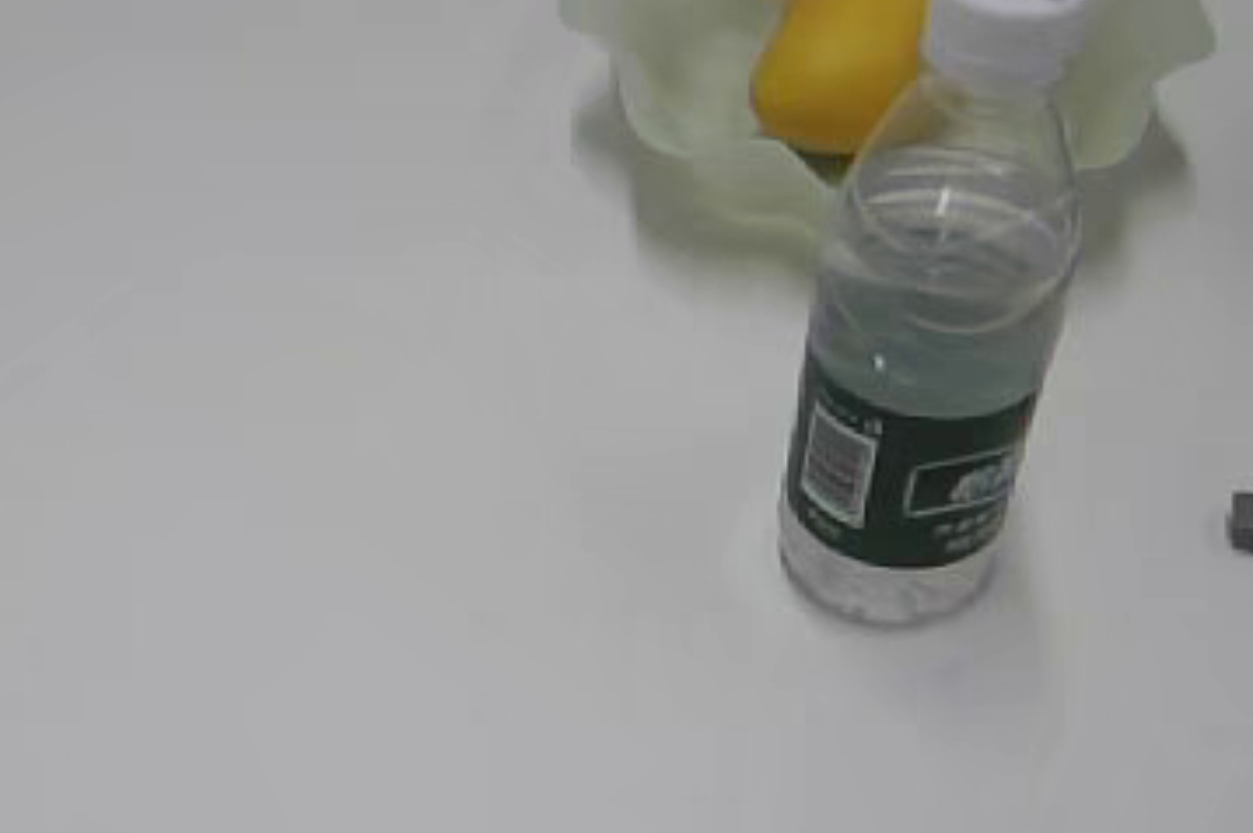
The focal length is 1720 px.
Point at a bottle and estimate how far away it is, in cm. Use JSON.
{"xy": [950, 257], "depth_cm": 37.5}
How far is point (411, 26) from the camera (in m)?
0.65
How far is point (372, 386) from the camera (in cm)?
51.8
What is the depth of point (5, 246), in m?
0.56
